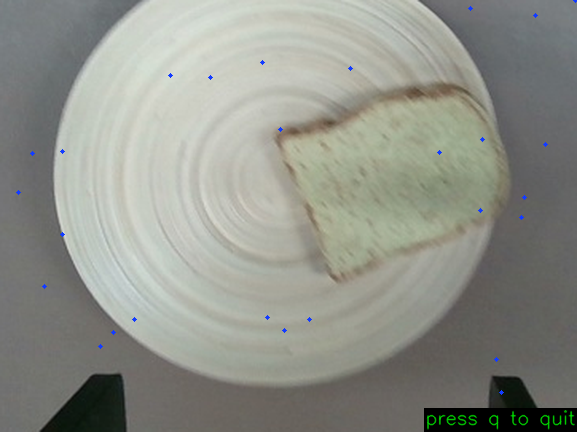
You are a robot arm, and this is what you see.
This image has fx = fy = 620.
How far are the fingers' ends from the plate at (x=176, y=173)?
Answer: 0.295 meters
